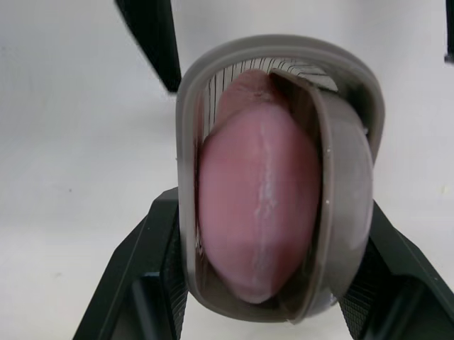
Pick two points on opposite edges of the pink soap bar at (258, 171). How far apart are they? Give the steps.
Real size: about 5.5 cm
Endpoints: (253, 303), (263, 72)
Size in pixels = sqrt((263 - 253)^2 + (303 - 72)^2) = 231 px
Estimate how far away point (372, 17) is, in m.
0.13
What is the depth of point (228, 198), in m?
0.06
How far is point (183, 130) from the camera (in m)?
0.06
